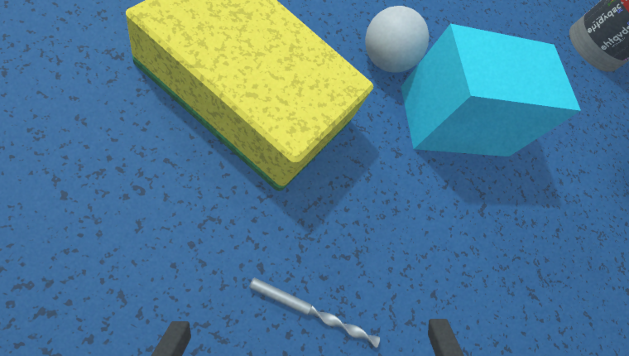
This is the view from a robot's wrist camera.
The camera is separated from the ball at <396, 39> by 23.5 cm.
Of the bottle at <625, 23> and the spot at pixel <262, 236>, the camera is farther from the bottle at <625, 23>.
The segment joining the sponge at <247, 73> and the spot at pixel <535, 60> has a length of 16.4 cm.
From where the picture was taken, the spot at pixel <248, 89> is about 18.4 cm away.
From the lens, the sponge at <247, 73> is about 18.8 cm away.
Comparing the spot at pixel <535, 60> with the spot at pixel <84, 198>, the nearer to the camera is the spot at pixel <84, 198>.
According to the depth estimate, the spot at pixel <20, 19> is 20.6 cm from the camera.
